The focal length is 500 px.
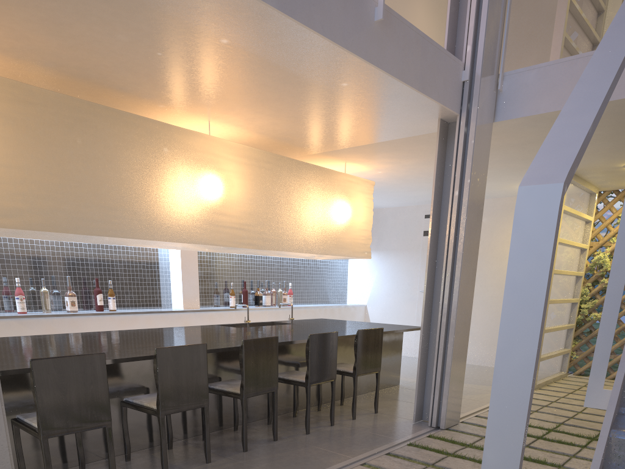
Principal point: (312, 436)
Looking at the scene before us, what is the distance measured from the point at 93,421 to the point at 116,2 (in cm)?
101

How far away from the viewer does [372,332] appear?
2.30 m

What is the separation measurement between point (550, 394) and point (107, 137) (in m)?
2.59

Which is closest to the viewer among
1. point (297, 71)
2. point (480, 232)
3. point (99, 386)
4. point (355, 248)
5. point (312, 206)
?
point (99, 386)

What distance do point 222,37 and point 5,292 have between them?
1873 millimetres

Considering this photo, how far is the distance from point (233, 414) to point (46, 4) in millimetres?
1383

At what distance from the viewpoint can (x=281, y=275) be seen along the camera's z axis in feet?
13.2

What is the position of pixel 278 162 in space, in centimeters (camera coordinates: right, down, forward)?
(-16, -126, 231)

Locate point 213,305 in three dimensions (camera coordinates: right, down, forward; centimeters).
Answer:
(-71, -94, 359)

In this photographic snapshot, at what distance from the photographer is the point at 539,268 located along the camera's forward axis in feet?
0.87

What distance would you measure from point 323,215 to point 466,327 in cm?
101

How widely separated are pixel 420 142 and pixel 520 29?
198cm

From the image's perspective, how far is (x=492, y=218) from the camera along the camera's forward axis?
3731 millimetres

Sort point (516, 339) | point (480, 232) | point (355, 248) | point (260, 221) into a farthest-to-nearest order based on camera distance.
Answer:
point (355, 248), point (260, 221), point (480, 232), point (516, 339)

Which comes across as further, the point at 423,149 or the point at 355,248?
the point at 355,248

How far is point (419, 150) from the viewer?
7.93 ft

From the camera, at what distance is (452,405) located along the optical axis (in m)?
2.22

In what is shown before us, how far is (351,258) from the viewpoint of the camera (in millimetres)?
3072

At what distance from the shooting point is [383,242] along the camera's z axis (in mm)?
4363

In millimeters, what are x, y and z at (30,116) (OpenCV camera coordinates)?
(-867, -982, 1542)

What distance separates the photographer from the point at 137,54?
145 cm

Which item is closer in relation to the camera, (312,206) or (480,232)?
(480,232)

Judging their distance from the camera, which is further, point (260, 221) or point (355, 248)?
point (355, 248)
